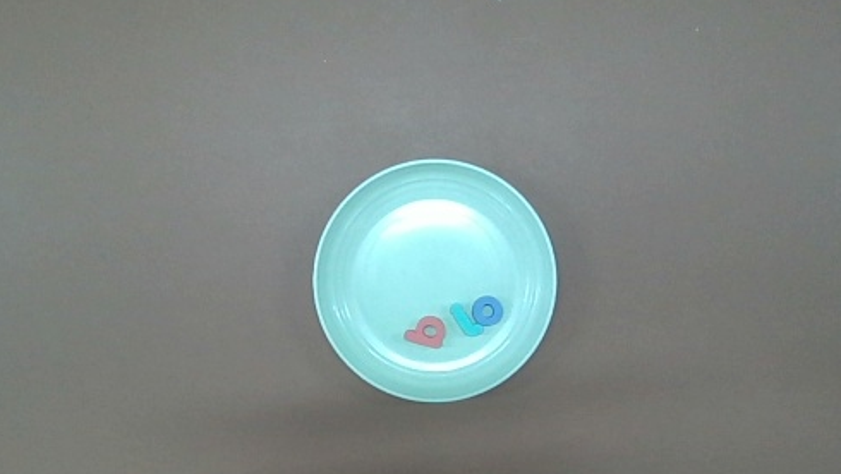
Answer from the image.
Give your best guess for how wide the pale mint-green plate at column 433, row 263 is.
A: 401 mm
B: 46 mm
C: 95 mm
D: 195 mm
D: 195 mm
